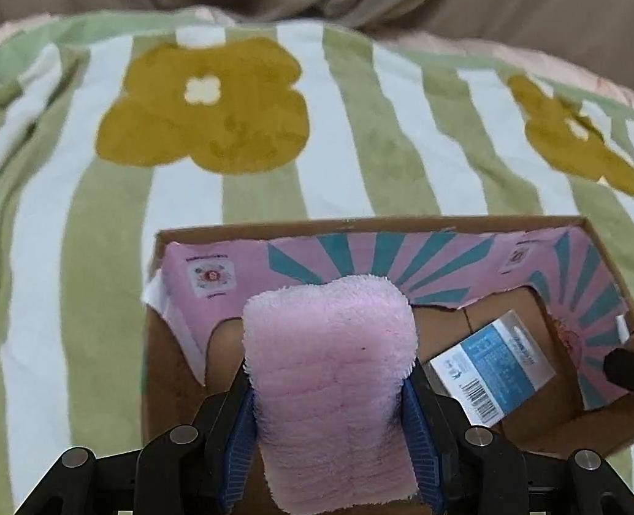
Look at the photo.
Q: Between the spot at (349,111) and the spot at (389,3), which is further from where the shot was taken?
A) the spot at (389,3) B) the spot at (349,111)
A: A
Q: The spot at (389,3) to the spot at (376,213), how far?
A) 18.2 inches B) 10.0 inches
A: A
Q: Which one is closer to the lens, the spot at (383,162) or the spot at (505,292), in this image?
A) the spot at (383,162) B) the spot at (505,292)
A: B
Q: Please report the distance between the lens and the spot at (622,254).
A) 9.7 inches B) 13.9 inches
A: B
Q: Estimate how far the spot at (622,254) lies from the spot at (505,292) in the physical scene.
A) 13.6 inches B) 8.1 inches
A: B
Q: What's the straight distance from the spot at (349,111) over to the spot at (507,94)?
A) 11.5 inches B) 5.5 inches
A: A
Q: Who's closer to the camera, the spot at (507,94) or the spot at (376,213)?
A) the spot at (507,94) B) the spot at (376,213)
A: B
